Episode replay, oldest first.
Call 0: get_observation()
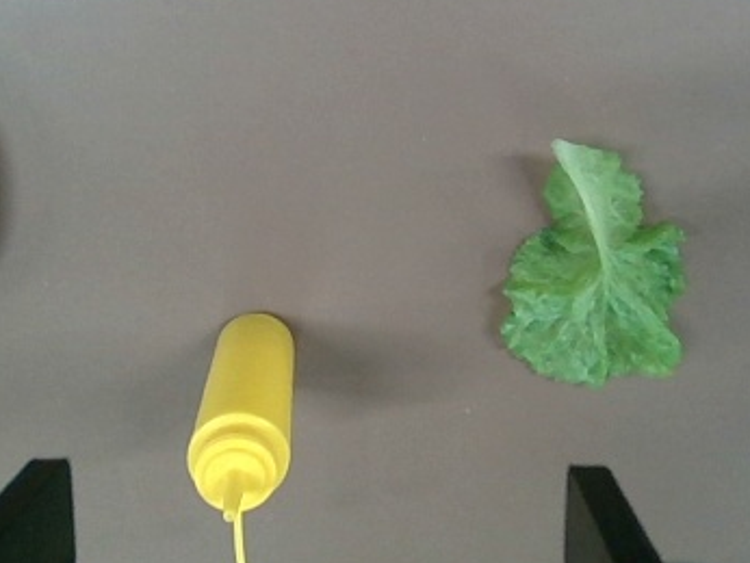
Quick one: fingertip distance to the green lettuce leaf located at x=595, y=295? about 36.5 cm
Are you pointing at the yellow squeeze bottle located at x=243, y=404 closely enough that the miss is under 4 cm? no
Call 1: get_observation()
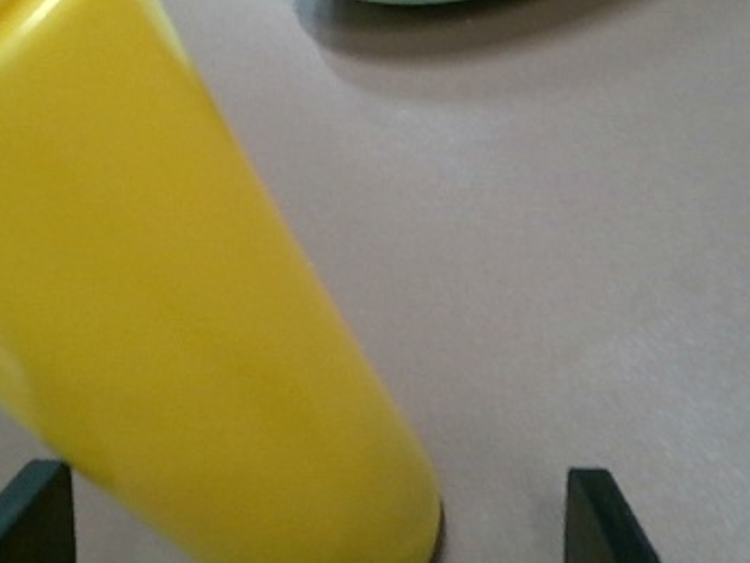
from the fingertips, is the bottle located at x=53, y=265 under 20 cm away yes
